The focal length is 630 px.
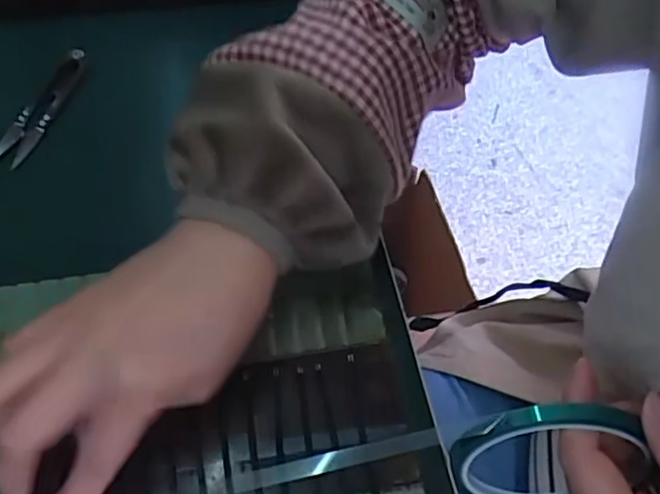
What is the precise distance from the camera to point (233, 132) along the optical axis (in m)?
0.264

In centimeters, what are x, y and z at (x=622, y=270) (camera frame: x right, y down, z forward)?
(12.6, 1.0, 27.7)

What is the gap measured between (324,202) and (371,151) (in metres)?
0.039

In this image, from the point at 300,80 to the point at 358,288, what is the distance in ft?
0.356

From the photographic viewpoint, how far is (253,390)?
0.982ft

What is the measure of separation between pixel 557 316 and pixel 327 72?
27.1cm

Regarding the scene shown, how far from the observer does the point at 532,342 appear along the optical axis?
17.67 inches

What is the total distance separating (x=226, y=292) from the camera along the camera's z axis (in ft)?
0.832

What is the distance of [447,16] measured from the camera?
331mm

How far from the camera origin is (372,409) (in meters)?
0.296

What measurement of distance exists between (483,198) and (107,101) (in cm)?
95.1

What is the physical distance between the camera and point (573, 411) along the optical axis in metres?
0.262

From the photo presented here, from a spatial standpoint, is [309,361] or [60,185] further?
[60,185]

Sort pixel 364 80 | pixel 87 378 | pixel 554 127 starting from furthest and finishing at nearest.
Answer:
pixel 554 127, pixel 364 80, pixel 87 378

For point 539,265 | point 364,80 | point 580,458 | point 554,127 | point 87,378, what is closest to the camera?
point 87,378

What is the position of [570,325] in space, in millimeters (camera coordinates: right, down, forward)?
(165, 53, 439)

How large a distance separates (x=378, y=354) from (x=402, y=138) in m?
0.112

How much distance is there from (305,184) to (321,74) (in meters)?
0.057

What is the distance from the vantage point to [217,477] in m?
0.275

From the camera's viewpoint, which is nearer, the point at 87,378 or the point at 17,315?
the point at 87,378

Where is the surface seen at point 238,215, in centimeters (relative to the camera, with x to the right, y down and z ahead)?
(-3.9, -1.3, 26.7)

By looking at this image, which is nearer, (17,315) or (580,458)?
(580,458)

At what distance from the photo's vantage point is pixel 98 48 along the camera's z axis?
0.497 meters
